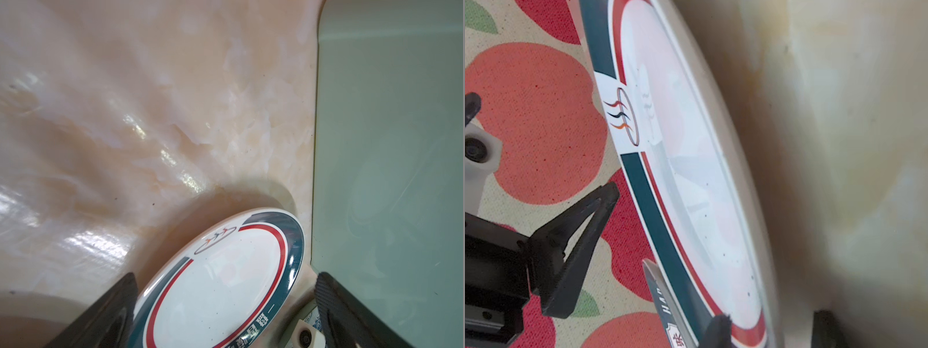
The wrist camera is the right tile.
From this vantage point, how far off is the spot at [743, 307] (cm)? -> 13.6 centimeters
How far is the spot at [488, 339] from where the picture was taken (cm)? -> 23.6 centimeters
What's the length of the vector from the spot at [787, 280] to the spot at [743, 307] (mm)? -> 33 millimeters
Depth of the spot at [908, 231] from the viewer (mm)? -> 55 millimeters
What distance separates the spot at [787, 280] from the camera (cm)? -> 10.9 centimeters
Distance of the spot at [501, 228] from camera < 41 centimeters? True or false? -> true
